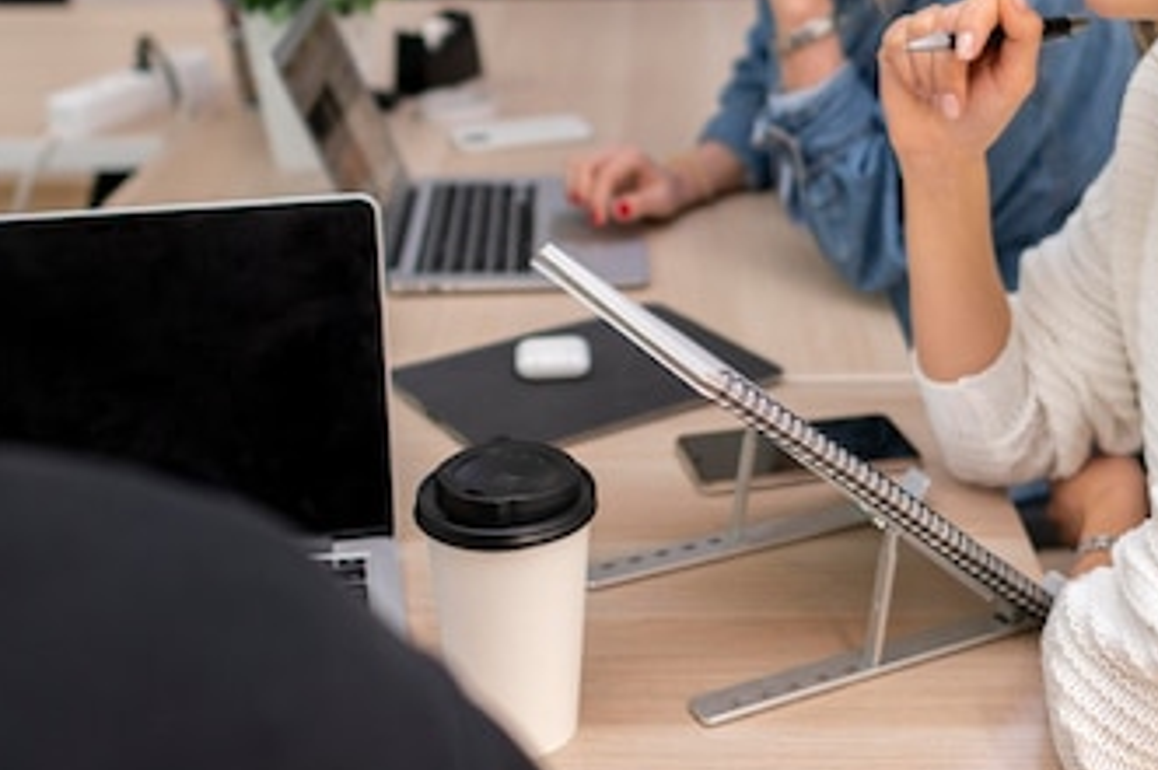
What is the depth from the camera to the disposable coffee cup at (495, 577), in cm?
89.6
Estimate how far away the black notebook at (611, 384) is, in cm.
135.6
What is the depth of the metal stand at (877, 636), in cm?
98.2
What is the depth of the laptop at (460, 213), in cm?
175.2
